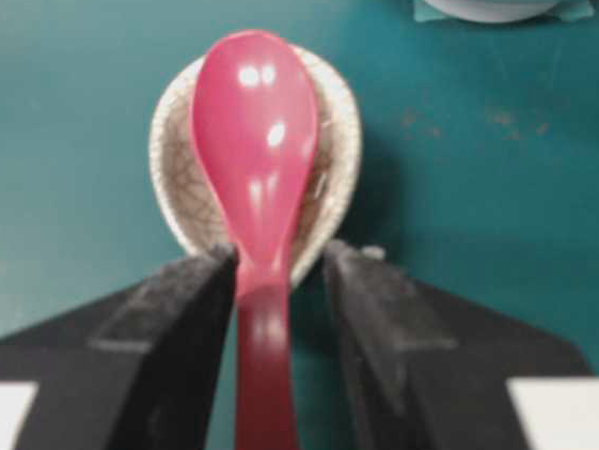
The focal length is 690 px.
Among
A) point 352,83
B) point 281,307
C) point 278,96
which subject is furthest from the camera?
point 352,83

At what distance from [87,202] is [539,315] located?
14.9 cm

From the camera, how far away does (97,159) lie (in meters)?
0.24

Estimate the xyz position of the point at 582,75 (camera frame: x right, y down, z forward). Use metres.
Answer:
(0.102, -0.054, 0.251)

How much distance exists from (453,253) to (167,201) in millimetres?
89

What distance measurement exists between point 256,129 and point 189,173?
0.03 m

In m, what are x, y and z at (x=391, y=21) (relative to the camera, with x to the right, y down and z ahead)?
(0.036, -0.078, 0.270)

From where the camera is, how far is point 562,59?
255 mm

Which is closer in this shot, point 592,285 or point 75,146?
point 592,285

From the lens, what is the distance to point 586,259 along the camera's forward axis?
21.3 centimetres

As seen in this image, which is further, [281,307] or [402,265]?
[402,265]

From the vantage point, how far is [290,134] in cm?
20.9

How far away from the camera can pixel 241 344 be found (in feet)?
0.58

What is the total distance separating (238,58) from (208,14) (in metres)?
0.07

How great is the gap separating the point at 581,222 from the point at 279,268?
0.10 meters

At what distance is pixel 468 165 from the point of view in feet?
0.77

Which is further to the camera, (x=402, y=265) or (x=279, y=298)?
(x=402, y=265)

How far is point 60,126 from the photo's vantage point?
0.823ft

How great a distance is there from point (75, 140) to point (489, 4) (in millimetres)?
156

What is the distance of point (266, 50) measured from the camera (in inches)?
8.46

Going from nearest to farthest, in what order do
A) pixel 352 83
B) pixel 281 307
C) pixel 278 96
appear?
pixel 281 307
pixel 278 96
pixel 352 83

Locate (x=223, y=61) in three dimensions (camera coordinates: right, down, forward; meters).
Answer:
(-0.023, -0.050, 0.215)

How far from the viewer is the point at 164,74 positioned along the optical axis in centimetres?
26.1
